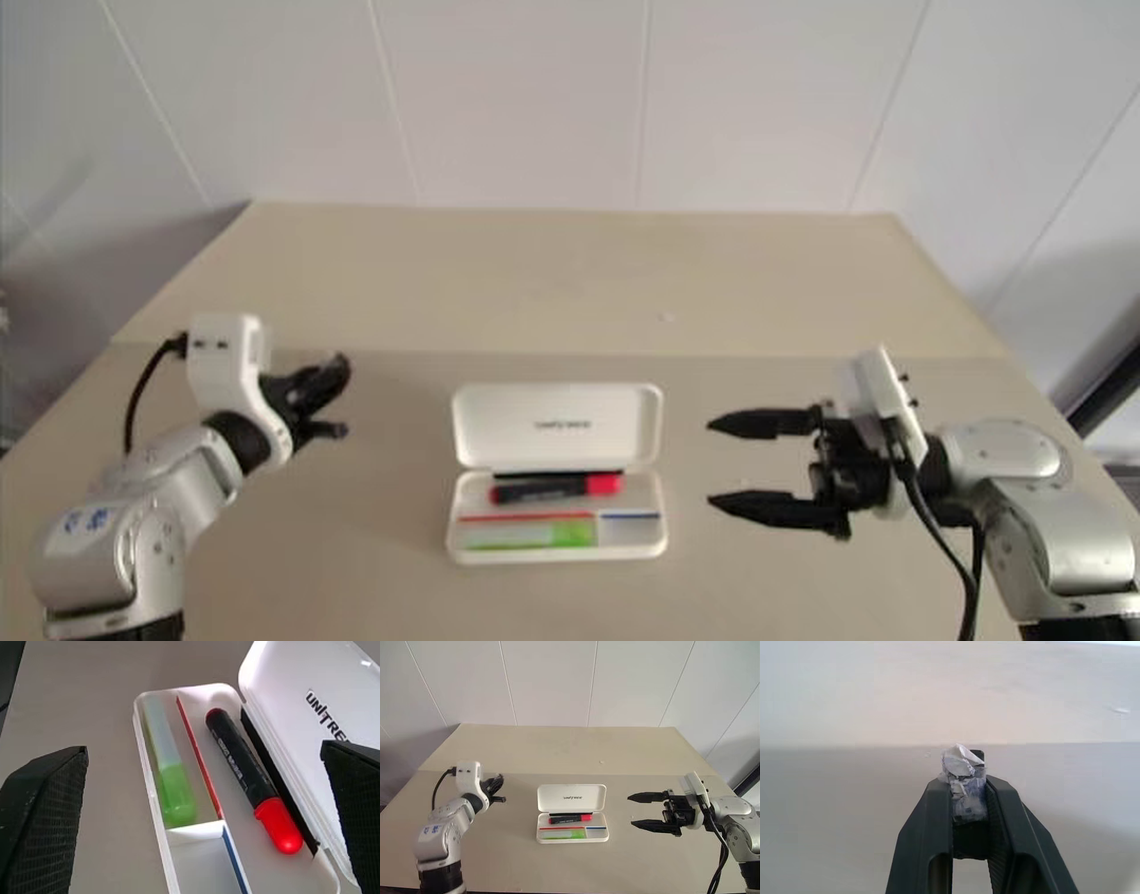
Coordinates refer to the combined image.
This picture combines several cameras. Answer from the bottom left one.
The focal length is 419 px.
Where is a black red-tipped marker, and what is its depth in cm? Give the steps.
Position in the image: (252, 780)
Endpoints: (241, 789), (264, 775)
Apparent span = √((264 − 241)² + (789 − 775)²) = 27 px
Actual span ≈ 1.7 cm
Distance from the camera = focal length × actual span / apparent span = 419 × 1.7 / 27 = 26.4 cm
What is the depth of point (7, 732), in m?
0.341
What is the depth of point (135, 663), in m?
0.411
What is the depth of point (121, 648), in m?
0.433
